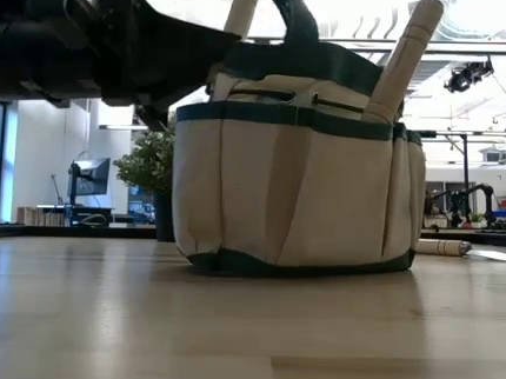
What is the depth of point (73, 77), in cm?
25.5
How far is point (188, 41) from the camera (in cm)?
24.7
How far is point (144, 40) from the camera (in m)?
0.250
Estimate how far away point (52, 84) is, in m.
0.260
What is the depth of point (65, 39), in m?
0.196
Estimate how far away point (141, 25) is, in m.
0.248
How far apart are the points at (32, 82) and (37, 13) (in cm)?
8.6
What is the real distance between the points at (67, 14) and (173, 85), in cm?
10.2
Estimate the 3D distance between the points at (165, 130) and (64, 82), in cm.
10.1
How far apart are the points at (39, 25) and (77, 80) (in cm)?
7.5
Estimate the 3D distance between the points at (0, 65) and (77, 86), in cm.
5.0
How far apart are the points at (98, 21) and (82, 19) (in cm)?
0.8
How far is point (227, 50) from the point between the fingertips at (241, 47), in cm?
1.6
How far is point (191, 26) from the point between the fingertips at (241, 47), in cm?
3.7
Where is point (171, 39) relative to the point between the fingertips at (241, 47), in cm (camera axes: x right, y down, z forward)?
-4.6, 0.0, -1.5
